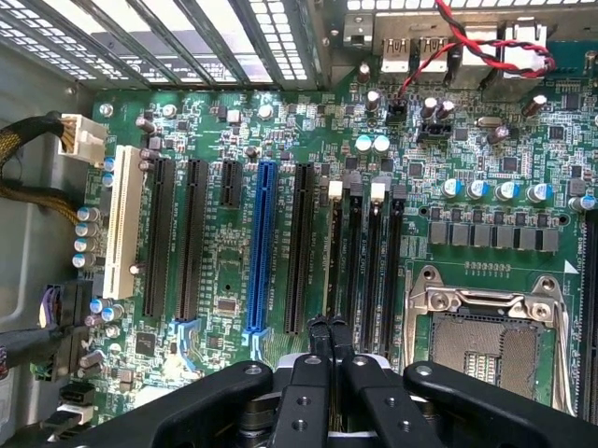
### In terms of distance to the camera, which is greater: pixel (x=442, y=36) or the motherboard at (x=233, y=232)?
the motherboard at (x=233, y=232)

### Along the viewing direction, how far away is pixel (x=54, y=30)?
~15.9 centimetres

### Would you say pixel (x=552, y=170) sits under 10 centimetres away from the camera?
no

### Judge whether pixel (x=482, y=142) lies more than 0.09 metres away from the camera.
yes

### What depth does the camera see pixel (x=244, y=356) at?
~20.2 centimetres

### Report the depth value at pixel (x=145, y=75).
~20.4 centimetres

